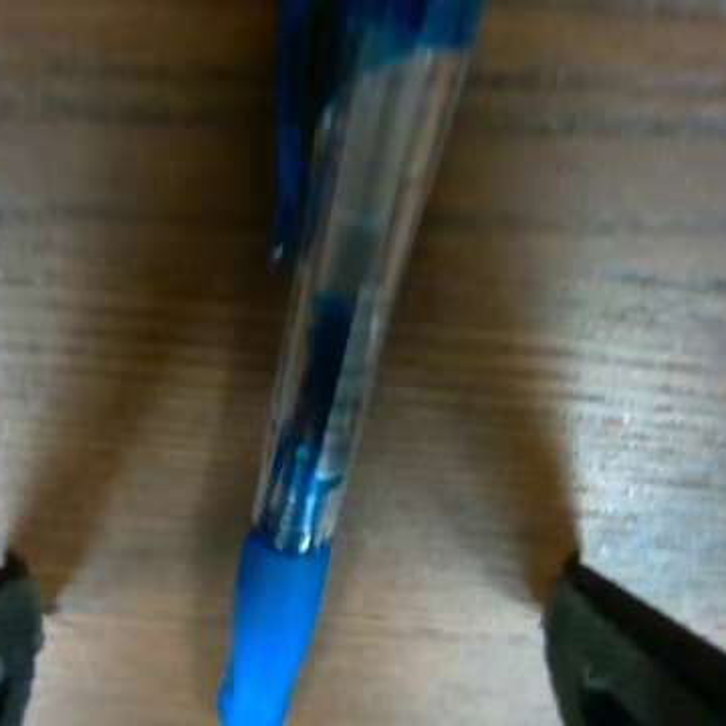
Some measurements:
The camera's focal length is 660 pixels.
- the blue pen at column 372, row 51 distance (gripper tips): 7.3 centimeters.
